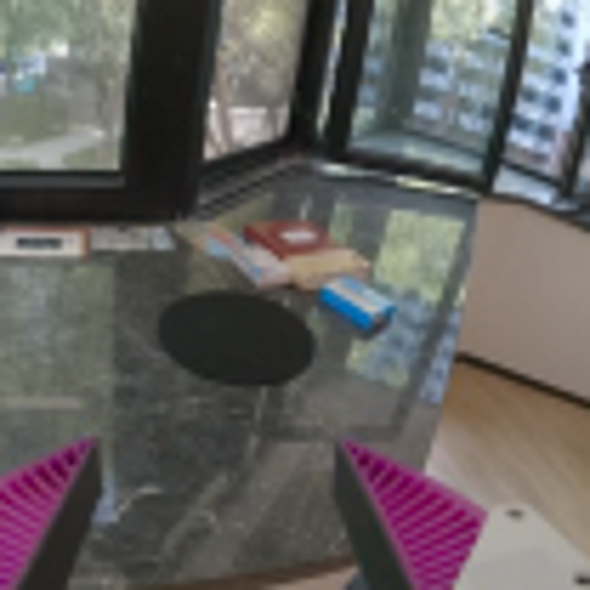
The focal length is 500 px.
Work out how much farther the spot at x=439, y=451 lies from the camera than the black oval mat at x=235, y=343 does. 114.9 cm
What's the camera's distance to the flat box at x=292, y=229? 96.7 cm
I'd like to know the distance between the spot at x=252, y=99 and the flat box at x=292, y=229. 45.6 cm
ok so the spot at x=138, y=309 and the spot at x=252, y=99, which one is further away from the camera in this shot The spot at x=252, y=99
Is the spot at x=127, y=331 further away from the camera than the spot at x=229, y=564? Yes
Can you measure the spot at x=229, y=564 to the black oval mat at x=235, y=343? 33.0 cm
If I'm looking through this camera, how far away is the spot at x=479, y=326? 222.4 cm
